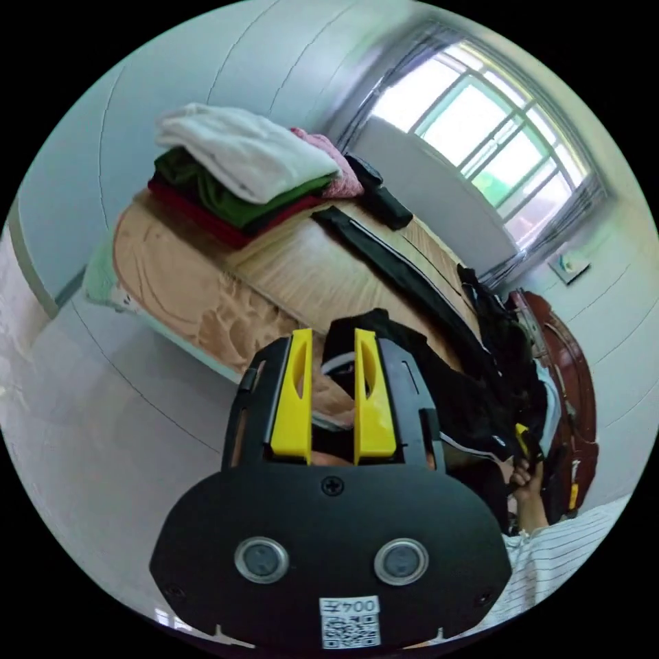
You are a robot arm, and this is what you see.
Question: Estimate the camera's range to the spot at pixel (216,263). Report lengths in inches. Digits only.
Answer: 12.3

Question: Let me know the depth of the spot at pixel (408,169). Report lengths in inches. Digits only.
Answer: 68.2

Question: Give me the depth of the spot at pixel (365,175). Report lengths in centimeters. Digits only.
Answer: 81.3

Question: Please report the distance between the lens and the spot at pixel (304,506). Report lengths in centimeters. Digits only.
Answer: 4.1

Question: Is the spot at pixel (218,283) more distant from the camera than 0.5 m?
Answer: no

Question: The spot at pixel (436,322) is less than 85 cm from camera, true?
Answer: yes

